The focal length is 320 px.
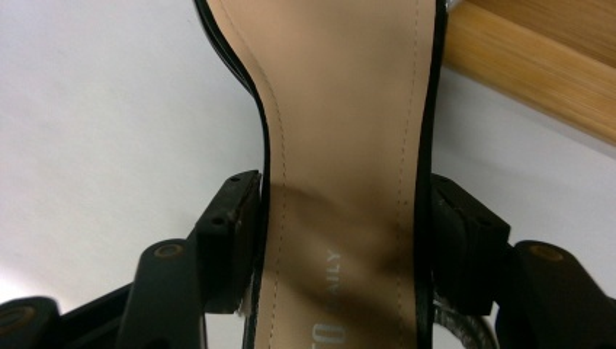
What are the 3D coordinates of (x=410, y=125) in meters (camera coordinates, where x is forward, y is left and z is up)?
(0.077, -0.025, 0.012)

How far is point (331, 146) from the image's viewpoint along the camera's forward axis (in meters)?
0.079

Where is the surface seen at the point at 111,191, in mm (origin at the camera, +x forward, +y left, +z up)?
(147, 92, -7)

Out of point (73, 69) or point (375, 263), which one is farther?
point (73, 69)

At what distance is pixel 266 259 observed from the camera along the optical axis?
0.079m

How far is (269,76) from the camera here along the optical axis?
8.0 centimetres

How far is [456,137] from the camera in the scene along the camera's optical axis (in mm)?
124

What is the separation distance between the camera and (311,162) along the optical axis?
8.0 centimetres

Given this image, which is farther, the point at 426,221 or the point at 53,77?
the point at 53,77

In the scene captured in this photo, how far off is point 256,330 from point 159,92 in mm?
110

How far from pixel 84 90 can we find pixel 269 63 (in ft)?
0.370

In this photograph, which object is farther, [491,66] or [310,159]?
[491,66]

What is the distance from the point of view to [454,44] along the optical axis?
4.39 inches

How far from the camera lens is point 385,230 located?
7.8 cm

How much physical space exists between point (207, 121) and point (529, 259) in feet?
0.400

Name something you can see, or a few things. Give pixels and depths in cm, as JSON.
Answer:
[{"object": "sandal", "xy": [342, 131], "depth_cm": 7.9}]

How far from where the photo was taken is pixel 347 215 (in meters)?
0.078
